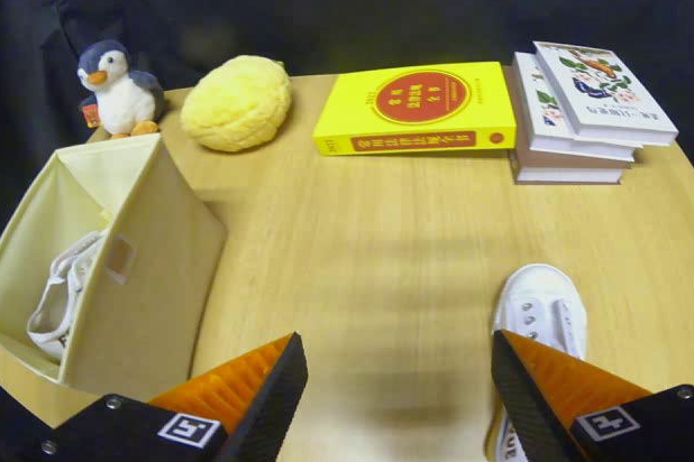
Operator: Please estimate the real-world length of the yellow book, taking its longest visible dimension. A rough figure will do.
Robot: About 26 cm.
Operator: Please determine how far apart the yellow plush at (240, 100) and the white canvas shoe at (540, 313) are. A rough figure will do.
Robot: About 45 cm.
